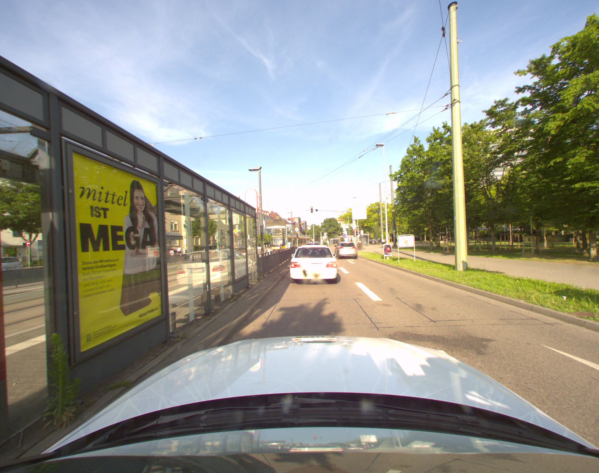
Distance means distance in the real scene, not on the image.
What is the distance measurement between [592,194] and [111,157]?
48.0 ft

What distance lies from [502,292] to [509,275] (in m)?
2.78

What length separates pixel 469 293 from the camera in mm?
6889

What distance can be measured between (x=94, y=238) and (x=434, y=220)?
94.6ft

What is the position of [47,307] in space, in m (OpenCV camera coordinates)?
(-1.96, 0.55, 2.03)

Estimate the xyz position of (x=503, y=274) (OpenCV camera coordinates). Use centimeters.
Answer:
(741, 135, 853)

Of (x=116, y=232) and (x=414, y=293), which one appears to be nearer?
(x=116, y=232)

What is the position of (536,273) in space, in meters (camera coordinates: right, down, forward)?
(8.46, 1.29, 8.31)

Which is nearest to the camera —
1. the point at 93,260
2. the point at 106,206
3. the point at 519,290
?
the point at 93,260

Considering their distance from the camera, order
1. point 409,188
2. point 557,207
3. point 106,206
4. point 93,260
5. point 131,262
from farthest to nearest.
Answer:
point 409,188 > point 557,207 > point 131,262 > point 106,206 > point 93,260

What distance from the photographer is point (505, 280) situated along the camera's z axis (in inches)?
289

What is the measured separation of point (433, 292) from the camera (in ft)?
23.4

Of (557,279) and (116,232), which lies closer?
(116,232)

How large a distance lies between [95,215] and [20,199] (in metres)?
41.2

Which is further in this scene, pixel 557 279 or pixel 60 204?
pixel 557 279

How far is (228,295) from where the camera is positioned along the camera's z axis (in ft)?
21.0

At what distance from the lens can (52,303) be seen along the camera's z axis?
2055 mm

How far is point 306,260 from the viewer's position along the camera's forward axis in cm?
848

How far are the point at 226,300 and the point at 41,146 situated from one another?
4431 millimetres

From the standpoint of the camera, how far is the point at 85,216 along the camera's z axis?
2.35 m

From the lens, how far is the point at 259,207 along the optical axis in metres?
10.8

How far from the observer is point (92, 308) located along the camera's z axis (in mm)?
2358

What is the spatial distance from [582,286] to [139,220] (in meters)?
9.88
